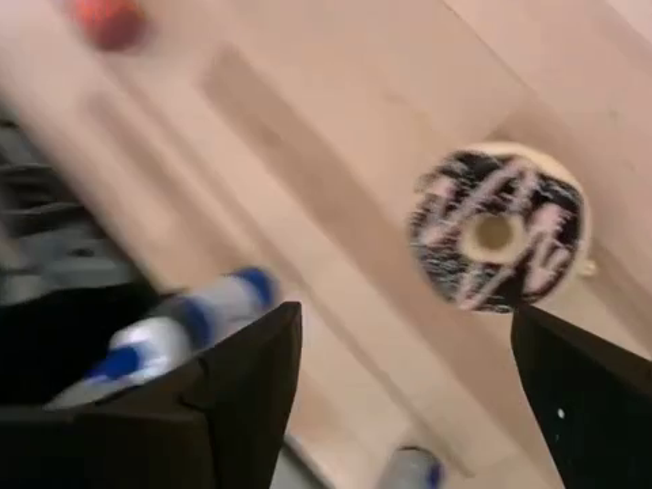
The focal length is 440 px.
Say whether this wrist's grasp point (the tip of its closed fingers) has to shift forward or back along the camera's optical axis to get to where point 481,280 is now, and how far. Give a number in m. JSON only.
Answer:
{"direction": "forward", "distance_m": 0.097}

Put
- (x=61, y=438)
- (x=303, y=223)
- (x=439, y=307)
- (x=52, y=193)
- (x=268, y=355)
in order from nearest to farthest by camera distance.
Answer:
1. (x=61, y=438)
2. (x=268, y=355)
3. (x=439, y=307)
4. (x=303, y=223)
5. (x=52, y=193)

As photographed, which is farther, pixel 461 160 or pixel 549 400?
pixel 461 160

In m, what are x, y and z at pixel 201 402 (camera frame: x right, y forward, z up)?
(-0.017, 0.062, -0.022)

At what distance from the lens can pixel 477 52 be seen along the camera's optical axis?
0.678 feet

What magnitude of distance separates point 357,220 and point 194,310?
0.341 ft

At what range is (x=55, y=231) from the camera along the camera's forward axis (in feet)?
1.158

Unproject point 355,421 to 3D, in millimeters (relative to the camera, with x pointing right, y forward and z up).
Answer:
(21, 304, -123)

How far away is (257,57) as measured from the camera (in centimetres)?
26.5

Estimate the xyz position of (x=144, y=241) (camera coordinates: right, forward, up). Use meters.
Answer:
(-0.138, 0.354, 0.003)

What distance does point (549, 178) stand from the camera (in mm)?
181

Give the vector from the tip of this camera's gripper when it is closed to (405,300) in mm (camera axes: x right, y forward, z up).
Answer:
(27, 153, -15)

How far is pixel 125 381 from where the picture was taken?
217 millimetres

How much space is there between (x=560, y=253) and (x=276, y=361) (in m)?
0.150

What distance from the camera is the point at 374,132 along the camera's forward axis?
243 mm

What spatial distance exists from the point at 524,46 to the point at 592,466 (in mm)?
187

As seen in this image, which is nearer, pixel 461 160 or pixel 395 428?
pixel 461 160

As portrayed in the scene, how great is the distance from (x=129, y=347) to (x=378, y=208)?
0.488ft

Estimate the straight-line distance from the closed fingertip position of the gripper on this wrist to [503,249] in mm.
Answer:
110

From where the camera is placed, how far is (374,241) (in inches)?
10.24

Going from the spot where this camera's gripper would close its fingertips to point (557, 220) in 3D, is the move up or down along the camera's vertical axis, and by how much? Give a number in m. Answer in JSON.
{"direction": "up", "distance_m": 0.029}

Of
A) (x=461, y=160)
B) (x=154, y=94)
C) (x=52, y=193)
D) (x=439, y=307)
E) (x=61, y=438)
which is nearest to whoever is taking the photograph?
(x=61, y=438)

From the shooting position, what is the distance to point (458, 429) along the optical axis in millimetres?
267

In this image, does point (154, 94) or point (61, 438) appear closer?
point (61, 438)

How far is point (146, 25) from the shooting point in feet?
0.973

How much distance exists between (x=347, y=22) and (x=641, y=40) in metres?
0.139

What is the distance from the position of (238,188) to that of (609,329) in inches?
9.16
